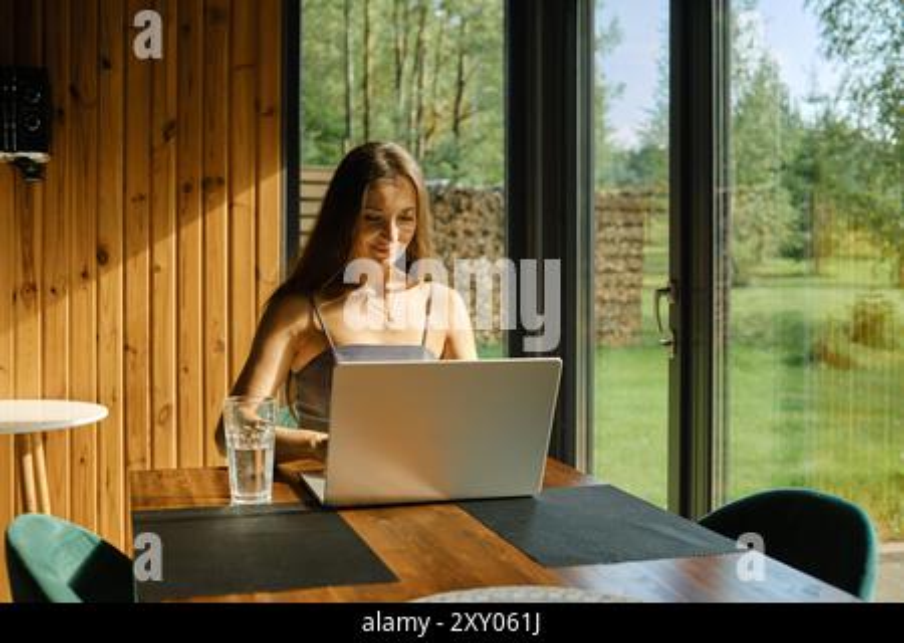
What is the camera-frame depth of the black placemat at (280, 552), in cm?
168.0
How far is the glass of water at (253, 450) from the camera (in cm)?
202.7
